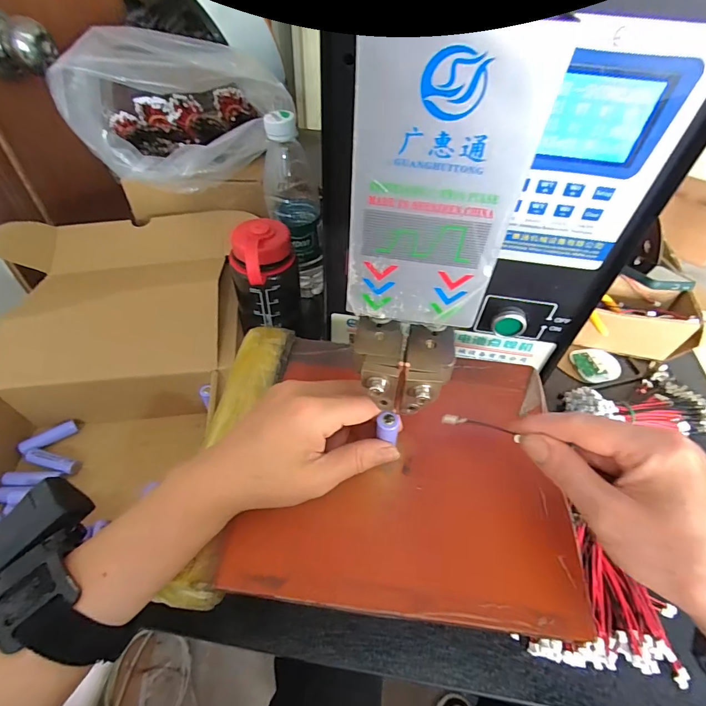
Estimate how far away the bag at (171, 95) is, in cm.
46.8
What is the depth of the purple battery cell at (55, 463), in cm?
38.4
